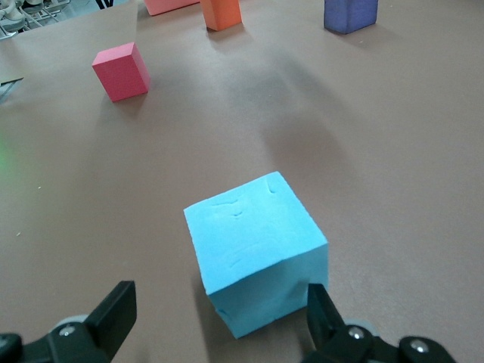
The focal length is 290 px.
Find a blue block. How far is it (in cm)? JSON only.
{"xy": [345, 15], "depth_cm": 43.0}
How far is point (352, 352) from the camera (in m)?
0.094
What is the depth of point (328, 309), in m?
0.120
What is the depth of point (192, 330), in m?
0.178
